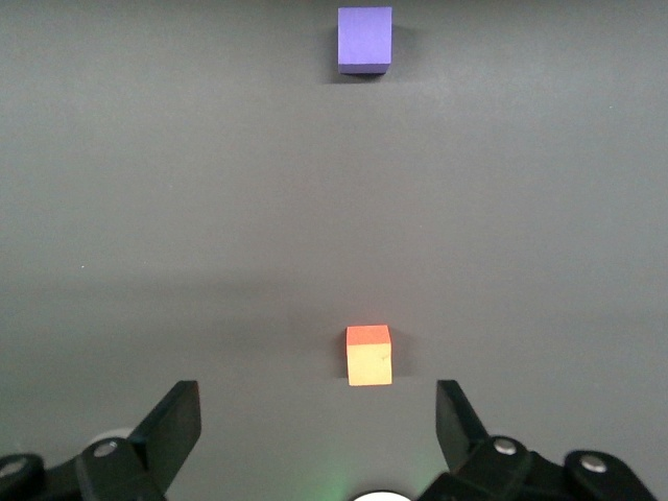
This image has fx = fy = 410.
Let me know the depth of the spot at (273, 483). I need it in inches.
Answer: 26.6 inches.
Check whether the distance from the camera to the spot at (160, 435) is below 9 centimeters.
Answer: no
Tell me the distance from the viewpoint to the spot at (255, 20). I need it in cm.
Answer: The spot at (255, 20) sits about 51.2 centimeters away.
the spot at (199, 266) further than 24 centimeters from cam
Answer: yes
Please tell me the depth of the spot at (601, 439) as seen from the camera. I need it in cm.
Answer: About 63.8 centimeters.
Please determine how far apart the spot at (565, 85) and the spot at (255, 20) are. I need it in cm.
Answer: approx 40.8 centimeters
